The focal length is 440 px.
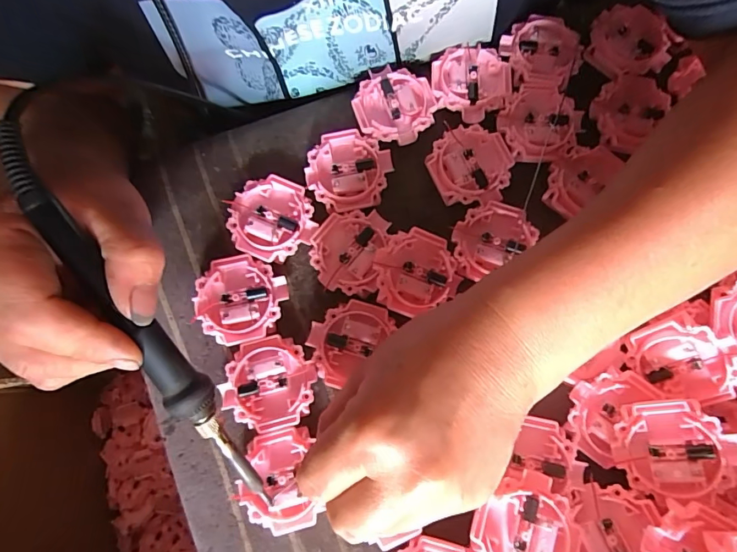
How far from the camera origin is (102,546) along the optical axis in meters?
0.727

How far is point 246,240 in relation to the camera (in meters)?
0.273

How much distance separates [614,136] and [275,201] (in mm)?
224

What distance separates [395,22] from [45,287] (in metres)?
0.230

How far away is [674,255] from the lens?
18.7 centimetres

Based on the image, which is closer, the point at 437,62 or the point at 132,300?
the point at 132,300

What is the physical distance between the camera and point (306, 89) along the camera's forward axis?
0.314 m

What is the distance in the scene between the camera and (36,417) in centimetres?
67.0

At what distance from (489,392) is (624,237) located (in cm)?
8.8

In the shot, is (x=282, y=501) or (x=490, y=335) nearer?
(x=490, y=335)

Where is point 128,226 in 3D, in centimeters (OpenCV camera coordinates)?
(-10.6, -2.2, 19.3)

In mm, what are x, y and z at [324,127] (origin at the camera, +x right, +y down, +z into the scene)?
(-30, -103, 302)

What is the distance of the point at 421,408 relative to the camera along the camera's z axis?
17.3 centimetres

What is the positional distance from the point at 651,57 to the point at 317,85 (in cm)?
22.8

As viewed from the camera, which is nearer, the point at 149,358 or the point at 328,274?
the point at 149,358

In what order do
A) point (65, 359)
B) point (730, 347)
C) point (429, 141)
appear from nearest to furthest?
point (65, 359) → point (730, 347) → point (429, 141)

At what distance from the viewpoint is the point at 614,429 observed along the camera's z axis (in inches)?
9.39

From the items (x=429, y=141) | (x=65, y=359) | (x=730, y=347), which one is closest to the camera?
(x=65, y=359)

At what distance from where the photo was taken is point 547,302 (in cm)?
19.1

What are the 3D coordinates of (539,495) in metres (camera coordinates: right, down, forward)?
(0.089, 0.115, 0.228)

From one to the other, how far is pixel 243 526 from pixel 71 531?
2.011 feet

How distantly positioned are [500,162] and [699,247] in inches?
4.98

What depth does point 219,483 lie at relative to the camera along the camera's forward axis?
0.256 m
